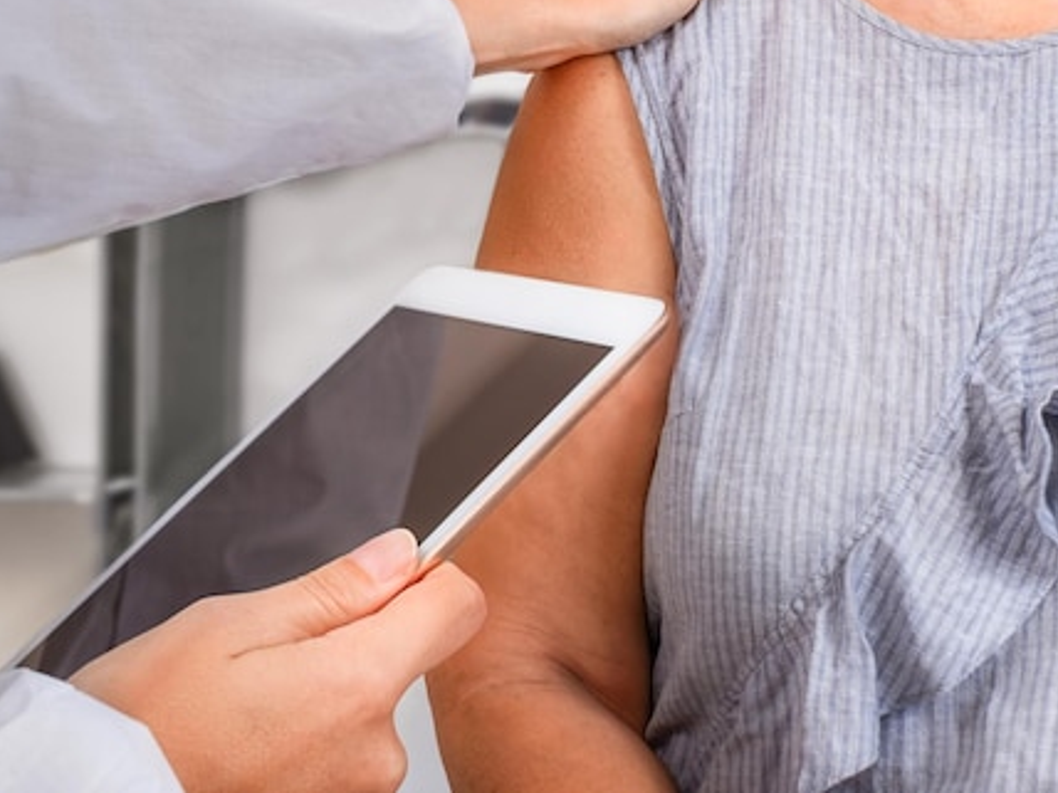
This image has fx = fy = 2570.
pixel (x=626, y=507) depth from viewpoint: 36.9 in
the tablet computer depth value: 30.9 in
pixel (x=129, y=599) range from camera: 30.9 in
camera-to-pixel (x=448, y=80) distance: 32.4 in
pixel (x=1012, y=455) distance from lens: 33.3 in
